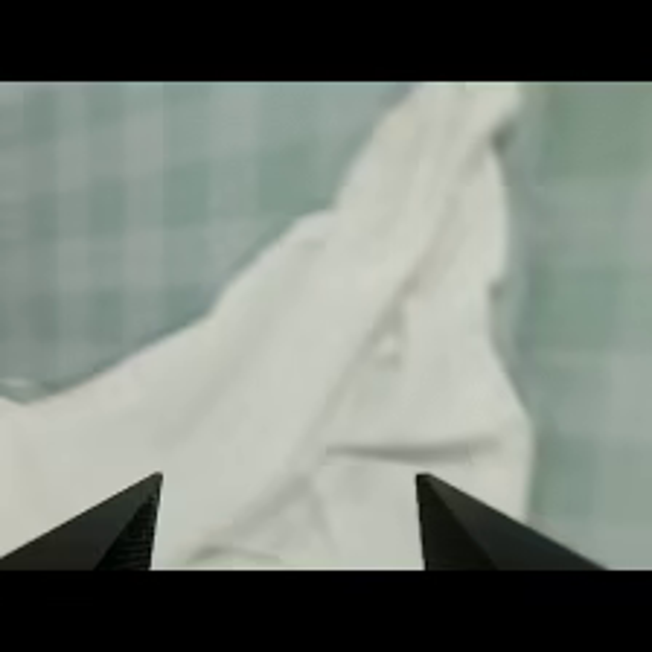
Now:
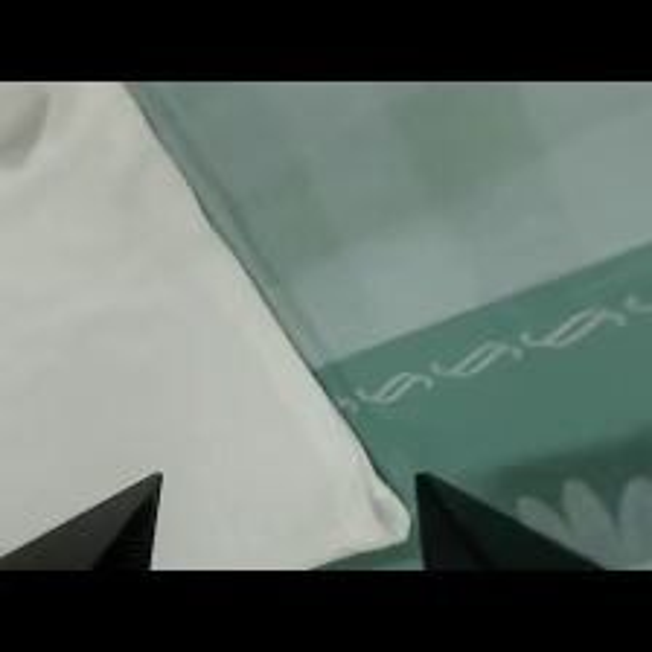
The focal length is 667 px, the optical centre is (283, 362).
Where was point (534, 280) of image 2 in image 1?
out of view
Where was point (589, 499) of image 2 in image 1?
out of view
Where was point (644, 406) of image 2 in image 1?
out of view
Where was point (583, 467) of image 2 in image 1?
out of view
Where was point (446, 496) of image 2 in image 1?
on the gripper
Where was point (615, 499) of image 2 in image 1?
out of view
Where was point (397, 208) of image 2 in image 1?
out of view
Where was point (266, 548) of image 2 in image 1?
out of view
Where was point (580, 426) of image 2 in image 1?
out of view
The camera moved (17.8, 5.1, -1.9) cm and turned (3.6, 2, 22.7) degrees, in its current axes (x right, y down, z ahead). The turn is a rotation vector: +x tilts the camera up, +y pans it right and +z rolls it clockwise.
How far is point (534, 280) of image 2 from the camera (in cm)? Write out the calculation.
In image 1: out of view, so can't triangulate
Estimated depth: about 24.0 cm
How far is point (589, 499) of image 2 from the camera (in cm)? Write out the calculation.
In image 1: out of view, so can't triangulate
Estimated depth: about 25.2 cm
